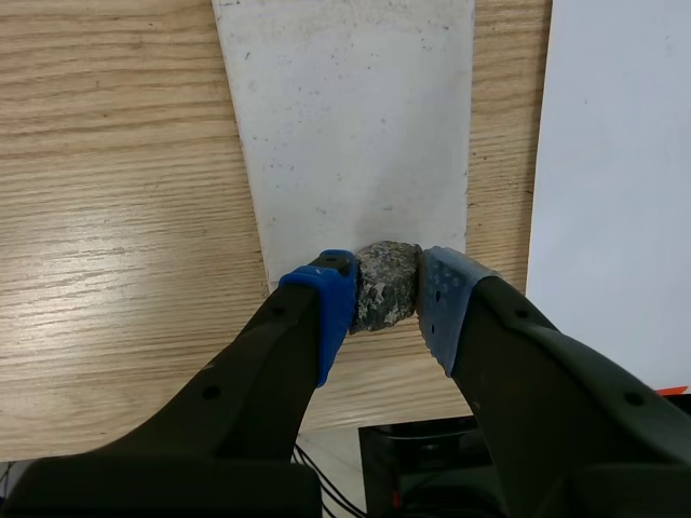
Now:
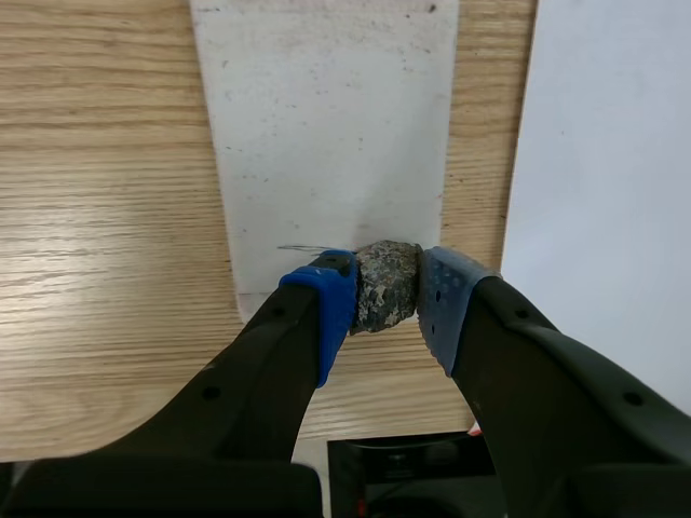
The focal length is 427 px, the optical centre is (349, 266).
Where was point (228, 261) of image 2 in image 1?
[258, 252]
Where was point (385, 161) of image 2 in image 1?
[409, 141]
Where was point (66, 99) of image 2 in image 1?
[98, 103]
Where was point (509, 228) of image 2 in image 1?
[535, 203]
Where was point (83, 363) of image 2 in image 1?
[125, 358]
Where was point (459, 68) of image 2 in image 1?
[478, 44]
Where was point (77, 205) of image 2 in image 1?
[112, 205]
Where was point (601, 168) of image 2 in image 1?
[629, 137]
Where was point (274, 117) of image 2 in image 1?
[298, 104]
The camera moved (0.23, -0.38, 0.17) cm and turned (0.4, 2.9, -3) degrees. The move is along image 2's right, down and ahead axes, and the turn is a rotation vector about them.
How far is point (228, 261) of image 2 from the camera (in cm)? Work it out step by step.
Same point in image 1: (258, 252)
Lens distortion: small
With the camera's turn undone = (258, 252) rotated by (-0.4, -2.9, 3) degrees = (236, 249)
Disparity in y = 249 - 261 = -12 px
Pixels from centre = 249 - 266 = -17 px
Depth = (focal length · move down - pixels from centre · move ahead) / disparity = (427 · (-0.38) - (-17) · 0.17) / (-12) = (-162.26 - (-2.89)) / (-12) = -159.37 / (-12) = 13.3 cm
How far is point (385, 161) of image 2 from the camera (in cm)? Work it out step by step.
Same point in image 1: (409, 141)
Lens distortion: small
With the camera's turn undone = (409, 141) rotated by (-0.4, -2.9, 3) degrees = (393, 148)
Disparity in y = 148 - 161 = -13 px
Pixels from centre = 148 - 266 = -118 px
Depth = (focal length · move down - pixels from centre · move ahead) / disparity = (427 · (-0.38) - (-118) · 0.17) / (-13) = (-162.26 - (-20.06)) / (-13) = -142.2 / (-13) = 10.9 cm
